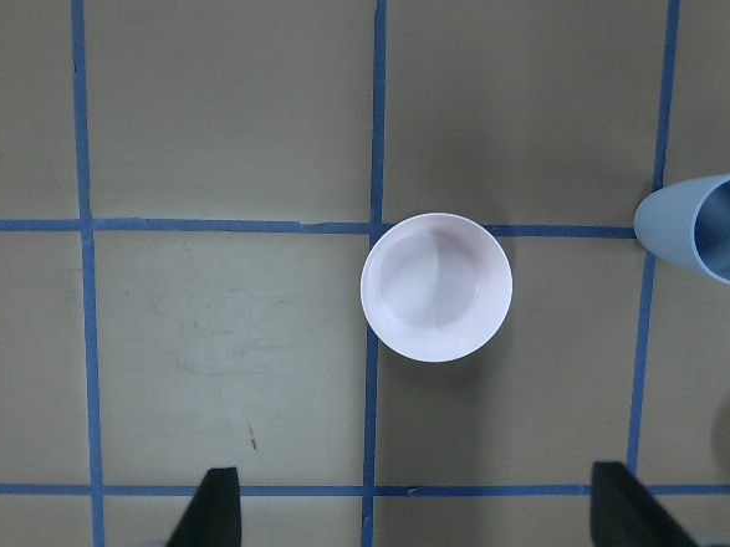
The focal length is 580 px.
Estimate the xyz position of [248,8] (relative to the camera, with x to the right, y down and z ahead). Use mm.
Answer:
(-89, -203, 443)

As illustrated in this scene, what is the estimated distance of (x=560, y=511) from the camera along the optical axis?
0.521 metres

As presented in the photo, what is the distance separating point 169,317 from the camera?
479 mm

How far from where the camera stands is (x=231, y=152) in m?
0.462

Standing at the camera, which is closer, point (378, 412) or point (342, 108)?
point (342, 108)

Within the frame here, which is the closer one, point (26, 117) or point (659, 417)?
point (26, 117)

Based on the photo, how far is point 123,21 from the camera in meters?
0.441

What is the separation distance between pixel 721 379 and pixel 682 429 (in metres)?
0.056

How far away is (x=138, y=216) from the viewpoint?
18.39 inches

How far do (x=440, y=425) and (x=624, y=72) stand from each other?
32.8 centimetres

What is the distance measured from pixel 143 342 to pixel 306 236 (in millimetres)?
161

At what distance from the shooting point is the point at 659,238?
43.1 centimetres

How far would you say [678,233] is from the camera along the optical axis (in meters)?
0.399

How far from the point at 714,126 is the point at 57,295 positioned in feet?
1.812

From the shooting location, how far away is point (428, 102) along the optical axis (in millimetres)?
459

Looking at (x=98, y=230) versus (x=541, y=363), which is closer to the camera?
(x=98, y=230)

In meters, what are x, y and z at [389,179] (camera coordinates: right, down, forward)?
(0.020, -0.076, 0.469)

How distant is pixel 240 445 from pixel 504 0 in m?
0.421

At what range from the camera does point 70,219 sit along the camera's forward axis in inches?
18.31

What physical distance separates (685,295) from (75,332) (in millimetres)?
514

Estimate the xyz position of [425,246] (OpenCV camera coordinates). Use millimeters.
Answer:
(50, -22, 473)
